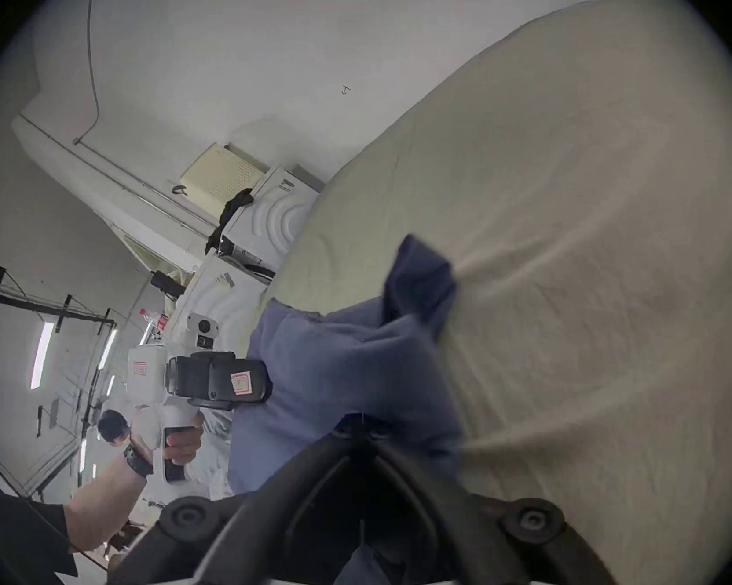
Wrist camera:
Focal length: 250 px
Is the spot at pixel [264, 169] further back in the scene than the spot at pixel [230, 111]?
Options: Yes | No
Answer: Yes
how far away is the spot at pixel [376, 218] from the camera in this shot
Options: 17.1cm | 114.3cm | 32.2cm | 60.7cm
Answer: 32.2cm
which one is more distant the spot at pixel [348, 249] or the spot at pixel [312, 482]
Options: the spot at pixel [312, 482] | the spot at pixel [348, 249]
Answer: the spot at pixel [348, 249]
From where this photo was taken, how far away is the spot at pixel [321, 213]?
Options: 115.0cm | 169.4cm | 78.0cm
Answer: 78.0cm
i need the depth for the spot at pixel [254, 277]
Options: 112.9cm | 80.3cm
Answer: 112.9cm
